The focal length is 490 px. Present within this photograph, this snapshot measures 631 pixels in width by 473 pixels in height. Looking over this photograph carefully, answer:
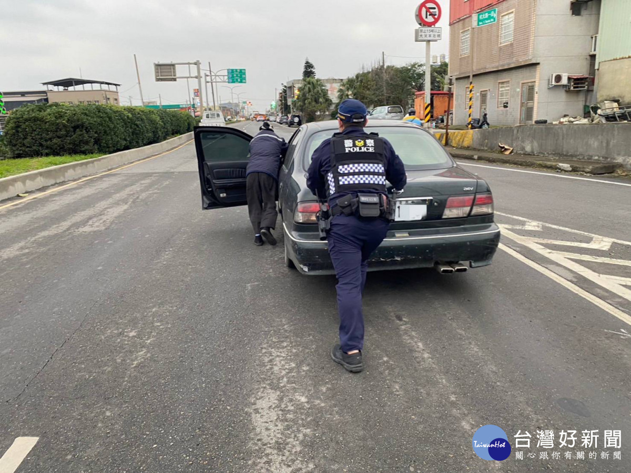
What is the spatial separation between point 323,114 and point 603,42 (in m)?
60.2

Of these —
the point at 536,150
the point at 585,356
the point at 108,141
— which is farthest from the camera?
the point at 108,141

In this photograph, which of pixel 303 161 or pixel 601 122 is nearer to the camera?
pixel 303 161

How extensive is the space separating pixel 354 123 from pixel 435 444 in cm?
196

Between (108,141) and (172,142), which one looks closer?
(108,141)

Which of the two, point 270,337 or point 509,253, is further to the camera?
point 509,253

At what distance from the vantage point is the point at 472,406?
9.01ft

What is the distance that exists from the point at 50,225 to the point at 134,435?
6.09 metres

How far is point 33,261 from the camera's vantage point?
225 inches

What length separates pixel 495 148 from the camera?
16281 mm

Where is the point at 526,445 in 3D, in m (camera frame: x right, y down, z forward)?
(1.05, 1.04, 2.44)

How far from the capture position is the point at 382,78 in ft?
179

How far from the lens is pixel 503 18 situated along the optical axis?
82.6ft

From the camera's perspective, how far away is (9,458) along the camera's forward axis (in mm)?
2418

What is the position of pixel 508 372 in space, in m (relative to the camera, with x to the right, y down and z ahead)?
(1.21, 0.85, 3.06)

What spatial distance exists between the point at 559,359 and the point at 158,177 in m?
11.9

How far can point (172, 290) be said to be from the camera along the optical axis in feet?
15.2

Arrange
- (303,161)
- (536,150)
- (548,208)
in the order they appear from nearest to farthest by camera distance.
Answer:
(303,161)
(548,208)
(536,150)

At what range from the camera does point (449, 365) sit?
3180 millimetres

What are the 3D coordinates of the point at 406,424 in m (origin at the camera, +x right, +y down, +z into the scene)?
(0.48, 1.00, 2.61)

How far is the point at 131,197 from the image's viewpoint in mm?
9961

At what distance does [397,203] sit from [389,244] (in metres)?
0.33

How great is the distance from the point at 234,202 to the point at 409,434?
15.4 ft
